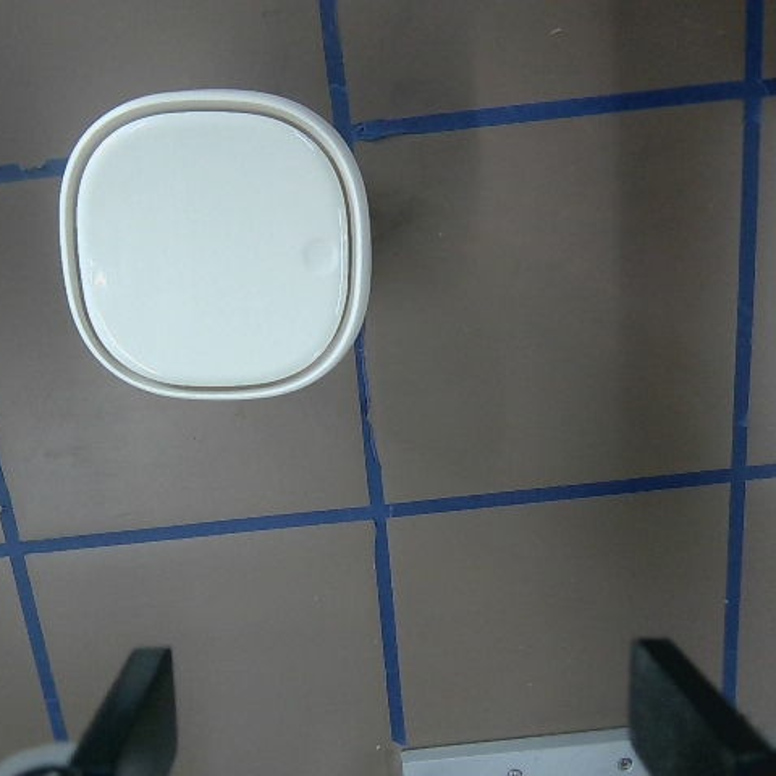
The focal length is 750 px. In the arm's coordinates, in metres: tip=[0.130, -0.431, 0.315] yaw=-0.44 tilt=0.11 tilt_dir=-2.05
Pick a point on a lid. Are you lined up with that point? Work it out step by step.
Lid: pixel (217, 246)
Going straight down, the gripper lands at: (363, 377)
Error right in the image: about -0.063 m
Error up in the image: about 0.085 m
Image right, in the arm's axes = (cos(yaw), sin(yaw)) = (cos(-0.44), sin(-0.44)) = (0.905, -0.426)
Image up, in the arm's axes = (-sin(yaw), cos(yaw)) = (0.426, 0.905)
Move = error right * image right + error up * image up = -0.063 * (0.905, -0.426) + 0.085 * (0.426, 0.905) = (-0.021, 0.104) m
Goal = tip + move = (0.130, -0.431) + (-0.021, 0.104) = (0.109, -0.327) m
Length of the move = sqrt((-0.021)^2 + 0.104^2) = 0.106 m
Lined up (within 0.02 m)? 0.106 >= 0.02, so no
